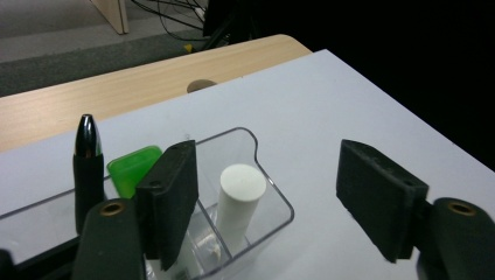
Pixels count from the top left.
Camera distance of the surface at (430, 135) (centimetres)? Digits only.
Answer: 36.8
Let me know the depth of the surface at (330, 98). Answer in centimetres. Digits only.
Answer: 37.6
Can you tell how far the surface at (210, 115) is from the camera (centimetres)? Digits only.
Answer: 30.1
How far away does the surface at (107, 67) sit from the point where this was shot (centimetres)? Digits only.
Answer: 134.7
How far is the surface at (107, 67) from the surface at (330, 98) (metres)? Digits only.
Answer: 1.344
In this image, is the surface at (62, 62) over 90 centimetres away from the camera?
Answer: Yep
